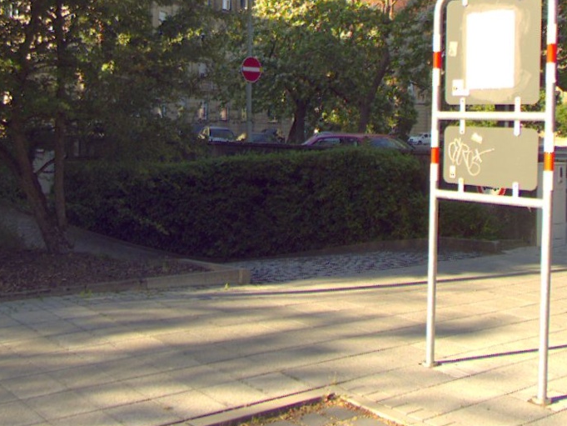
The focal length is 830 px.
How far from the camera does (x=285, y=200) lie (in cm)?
1293

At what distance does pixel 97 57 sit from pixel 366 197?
5928 millimetres

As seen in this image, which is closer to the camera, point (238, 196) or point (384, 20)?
point (238, 196)

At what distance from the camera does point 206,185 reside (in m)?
14.4

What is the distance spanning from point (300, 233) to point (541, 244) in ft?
12.0

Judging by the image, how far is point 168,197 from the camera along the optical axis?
15.3m

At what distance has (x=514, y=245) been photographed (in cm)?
1053

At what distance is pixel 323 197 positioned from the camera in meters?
12.4

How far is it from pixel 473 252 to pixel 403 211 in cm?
150

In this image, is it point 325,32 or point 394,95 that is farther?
point 325,32

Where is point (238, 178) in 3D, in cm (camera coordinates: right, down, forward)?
(-77, -56, 1379)

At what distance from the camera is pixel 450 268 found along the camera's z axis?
345 inches

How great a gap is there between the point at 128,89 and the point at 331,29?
107ft

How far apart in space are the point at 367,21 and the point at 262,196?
26527 millimetres

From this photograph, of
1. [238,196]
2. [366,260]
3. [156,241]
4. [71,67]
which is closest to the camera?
[71,67]

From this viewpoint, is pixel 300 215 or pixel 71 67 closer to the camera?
pixel 71 67

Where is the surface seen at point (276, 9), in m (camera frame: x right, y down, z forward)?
(-0.42, -11.51, 48.36)

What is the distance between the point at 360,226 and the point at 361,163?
88 cm

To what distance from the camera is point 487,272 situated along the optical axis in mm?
8621

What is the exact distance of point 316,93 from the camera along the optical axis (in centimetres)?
4905

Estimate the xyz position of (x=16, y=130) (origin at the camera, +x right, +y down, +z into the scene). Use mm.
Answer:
(-2446, -715, 7296)

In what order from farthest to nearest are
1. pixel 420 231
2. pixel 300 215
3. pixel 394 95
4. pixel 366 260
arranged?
pixel 300 215
pixel 420 231
pixel 366 260
pixel 394 95

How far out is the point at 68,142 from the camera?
844 centimetres
